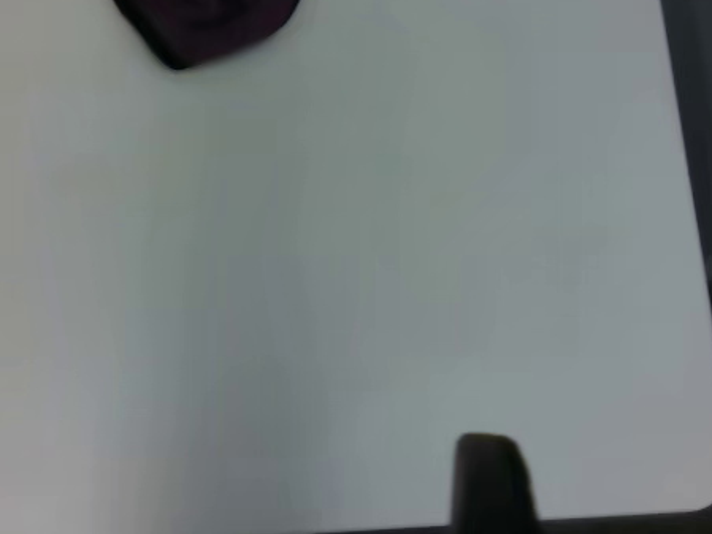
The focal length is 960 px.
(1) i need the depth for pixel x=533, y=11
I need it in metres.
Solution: 0.586m
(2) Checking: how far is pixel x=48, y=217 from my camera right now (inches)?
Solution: 19.1in
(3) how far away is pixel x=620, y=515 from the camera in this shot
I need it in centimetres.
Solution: 51.9cm
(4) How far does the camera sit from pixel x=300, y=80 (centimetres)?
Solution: 53.8cm
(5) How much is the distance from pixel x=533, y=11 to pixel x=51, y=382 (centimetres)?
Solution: 35.2cm
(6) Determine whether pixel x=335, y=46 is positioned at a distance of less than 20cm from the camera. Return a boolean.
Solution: False
